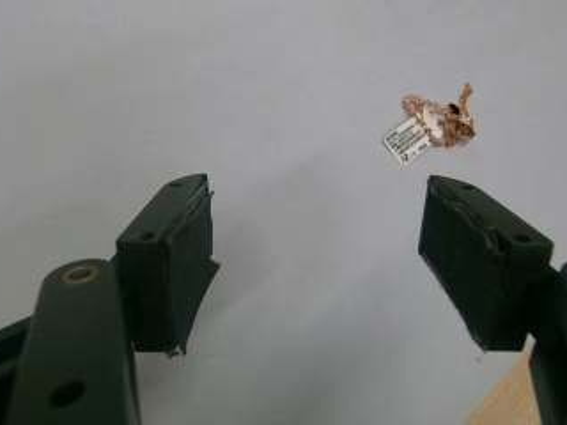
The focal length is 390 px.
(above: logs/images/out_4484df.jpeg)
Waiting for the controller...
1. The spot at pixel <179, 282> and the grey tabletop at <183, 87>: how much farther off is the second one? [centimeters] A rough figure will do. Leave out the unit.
7
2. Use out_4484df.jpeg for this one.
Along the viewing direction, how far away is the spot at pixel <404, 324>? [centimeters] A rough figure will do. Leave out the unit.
14
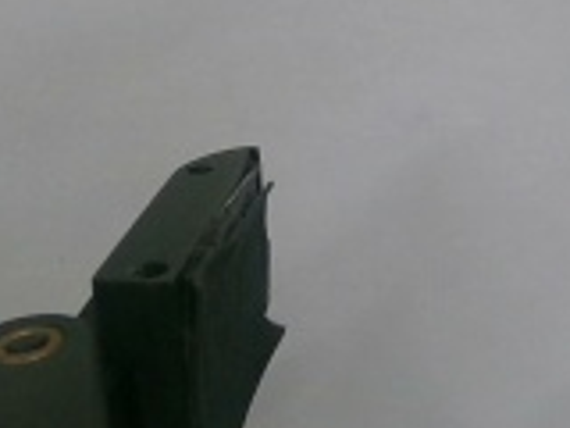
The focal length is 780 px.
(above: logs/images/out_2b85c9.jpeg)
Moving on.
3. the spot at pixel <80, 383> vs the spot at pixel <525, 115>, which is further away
spot at pixel <525, 115>
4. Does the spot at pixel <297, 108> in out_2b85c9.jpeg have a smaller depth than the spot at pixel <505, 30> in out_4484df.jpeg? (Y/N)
Y
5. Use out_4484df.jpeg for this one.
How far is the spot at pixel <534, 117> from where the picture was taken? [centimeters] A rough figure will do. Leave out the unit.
21
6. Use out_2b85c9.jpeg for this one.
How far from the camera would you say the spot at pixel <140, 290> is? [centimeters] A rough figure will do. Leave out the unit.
8
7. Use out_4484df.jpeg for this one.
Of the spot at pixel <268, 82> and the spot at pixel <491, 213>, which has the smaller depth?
spot at pixel <491, 213>
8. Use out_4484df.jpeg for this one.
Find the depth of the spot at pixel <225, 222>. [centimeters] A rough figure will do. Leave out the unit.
14
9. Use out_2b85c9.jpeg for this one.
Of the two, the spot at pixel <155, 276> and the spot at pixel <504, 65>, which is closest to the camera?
spot at pixel <155, 276>
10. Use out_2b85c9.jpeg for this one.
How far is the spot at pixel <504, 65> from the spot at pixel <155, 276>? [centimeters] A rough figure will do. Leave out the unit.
13
